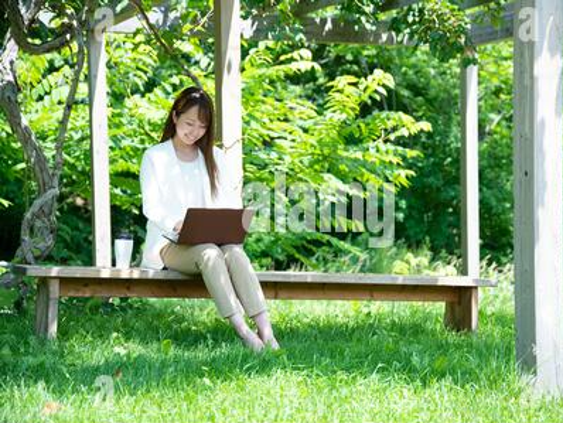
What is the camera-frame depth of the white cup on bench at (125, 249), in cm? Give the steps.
Opposite edges: (123, 229), (123, 268)
True size across the line of sight ≈ 20.6 cm
Apparent size = 268 - 229 = 39 px
Focal length ≈ 1110 px
Distance from the camera = focal length · true size / apparent size = 1110 · 20.6 / 39 = 586.3 cm
